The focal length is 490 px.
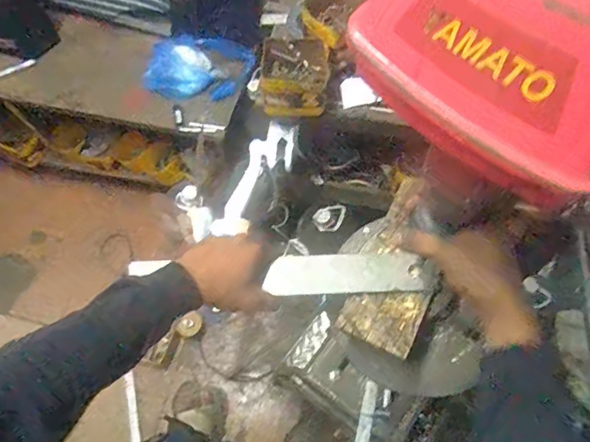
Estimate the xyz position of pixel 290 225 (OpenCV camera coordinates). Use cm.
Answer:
(-1.2, 1.1, 129.6)

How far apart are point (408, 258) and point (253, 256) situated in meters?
0.195

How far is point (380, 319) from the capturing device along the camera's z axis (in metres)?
0.582

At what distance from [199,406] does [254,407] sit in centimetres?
15.8

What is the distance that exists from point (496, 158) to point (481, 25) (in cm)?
6.3

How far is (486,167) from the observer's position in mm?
242

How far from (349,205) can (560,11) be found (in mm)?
1066

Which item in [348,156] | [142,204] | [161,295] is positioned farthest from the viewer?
[142,204]

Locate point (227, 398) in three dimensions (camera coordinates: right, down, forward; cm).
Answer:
(-20.0, 52.4, 145.3)

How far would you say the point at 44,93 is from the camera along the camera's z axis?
1.447 m

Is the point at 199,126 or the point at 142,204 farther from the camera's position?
the point at 142,204

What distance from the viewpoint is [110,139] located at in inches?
60.80

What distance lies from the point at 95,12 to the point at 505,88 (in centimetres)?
148.9

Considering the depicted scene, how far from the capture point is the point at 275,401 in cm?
144.3

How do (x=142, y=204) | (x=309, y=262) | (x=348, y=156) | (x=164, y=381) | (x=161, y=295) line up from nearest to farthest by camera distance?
(x=161, y=295) < (x=309, y=262) < (x=348, y=156) < (x=164, y=381) < (x=142, y=204)

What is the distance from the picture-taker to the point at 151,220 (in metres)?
1.700

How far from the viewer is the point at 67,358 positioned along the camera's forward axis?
1.579 ft

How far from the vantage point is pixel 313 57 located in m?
0.947

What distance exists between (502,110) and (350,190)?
3.391ft

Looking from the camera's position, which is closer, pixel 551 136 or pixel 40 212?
pixel 551 136

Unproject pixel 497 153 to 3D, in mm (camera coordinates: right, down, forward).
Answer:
(99, -33, 235)

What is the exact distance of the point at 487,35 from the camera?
0.715ft

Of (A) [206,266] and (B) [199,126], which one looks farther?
(B) [199,126]
